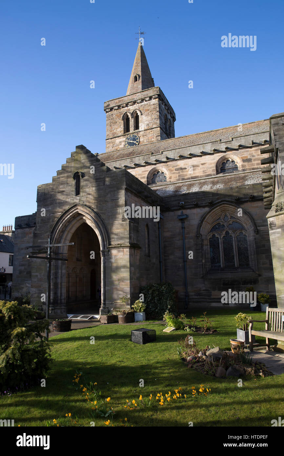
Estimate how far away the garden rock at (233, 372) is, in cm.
557.8
